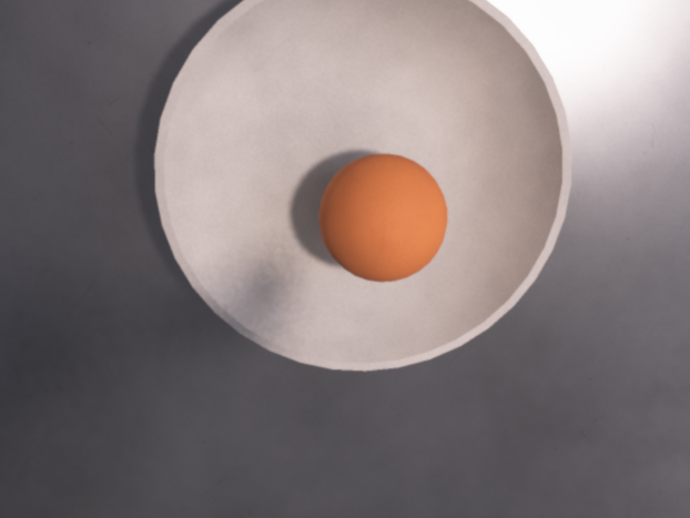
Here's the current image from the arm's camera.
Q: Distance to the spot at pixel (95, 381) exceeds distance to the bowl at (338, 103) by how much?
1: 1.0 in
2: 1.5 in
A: 2: 1.5 in
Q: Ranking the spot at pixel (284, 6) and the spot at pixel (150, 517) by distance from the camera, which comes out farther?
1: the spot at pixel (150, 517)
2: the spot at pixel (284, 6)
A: 1: the spot at pixel (150, 517)
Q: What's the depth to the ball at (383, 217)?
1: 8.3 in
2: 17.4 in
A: 1: 8.3 in
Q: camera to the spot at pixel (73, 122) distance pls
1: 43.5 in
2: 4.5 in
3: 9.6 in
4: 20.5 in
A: 3: 9.6 in
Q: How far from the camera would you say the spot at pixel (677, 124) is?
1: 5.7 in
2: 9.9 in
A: 2: 9.9 in
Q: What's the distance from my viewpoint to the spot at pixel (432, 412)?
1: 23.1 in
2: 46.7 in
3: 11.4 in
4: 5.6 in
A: 3: 11.4 in
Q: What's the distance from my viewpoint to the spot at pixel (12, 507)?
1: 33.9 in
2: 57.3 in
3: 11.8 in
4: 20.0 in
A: 3: 11.8 in
